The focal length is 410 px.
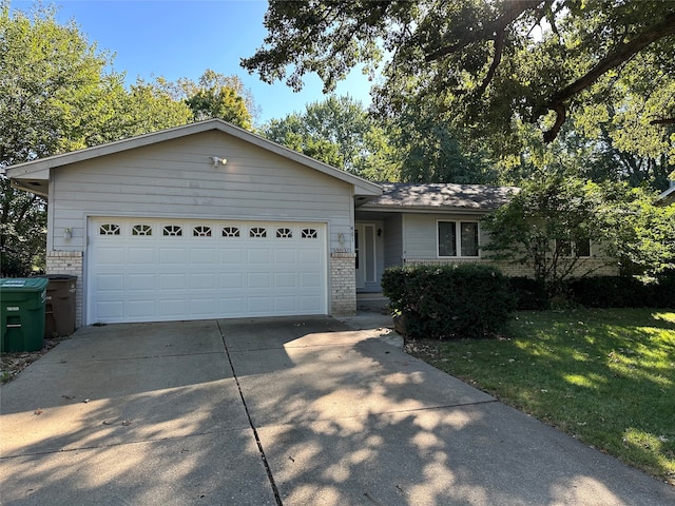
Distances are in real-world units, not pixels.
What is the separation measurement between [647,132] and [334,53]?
39.7 ft

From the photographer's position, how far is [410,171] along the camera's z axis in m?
27.2

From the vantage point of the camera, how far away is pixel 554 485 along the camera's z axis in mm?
2857

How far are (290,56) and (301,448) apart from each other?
881 cm

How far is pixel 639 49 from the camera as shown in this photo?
26.5 ft

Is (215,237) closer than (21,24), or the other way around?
(215,237)

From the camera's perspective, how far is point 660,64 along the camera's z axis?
448 inches

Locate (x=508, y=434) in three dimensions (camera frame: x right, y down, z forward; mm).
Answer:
(1517, 1611, 3660)

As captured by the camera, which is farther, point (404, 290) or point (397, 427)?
point (404, 290)

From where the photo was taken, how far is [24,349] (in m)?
6.32

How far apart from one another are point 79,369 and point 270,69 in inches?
297

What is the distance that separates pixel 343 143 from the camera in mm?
40531

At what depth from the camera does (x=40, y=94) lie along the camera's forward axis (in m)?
15.7

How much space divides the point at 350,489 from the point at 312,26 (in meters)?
8.94

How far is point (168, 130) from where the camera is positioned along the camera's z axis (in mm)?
8969

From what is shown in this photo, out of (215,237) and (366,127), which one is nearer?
(215,237)

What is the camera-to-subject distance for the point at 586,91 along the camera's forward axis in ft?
40.4

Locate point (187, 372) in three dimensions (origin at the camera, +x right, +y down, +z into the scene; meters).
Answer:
(-1.96, 1.56, 5.40)

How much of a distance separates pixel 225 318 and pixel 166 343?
2.45 metres

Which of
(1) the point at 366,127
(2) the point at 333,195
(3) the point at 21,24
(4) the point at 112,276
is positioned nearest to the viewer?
(4) the point at 112,276

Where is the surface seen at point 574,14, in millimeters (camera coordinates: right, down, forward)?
(4434, -4474, 7742)

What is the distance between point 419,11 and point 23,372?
9868 mm

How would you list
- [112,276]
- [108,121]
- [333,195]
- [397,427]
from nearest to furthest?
[397,427], [112,276], [333,195], [108,121]
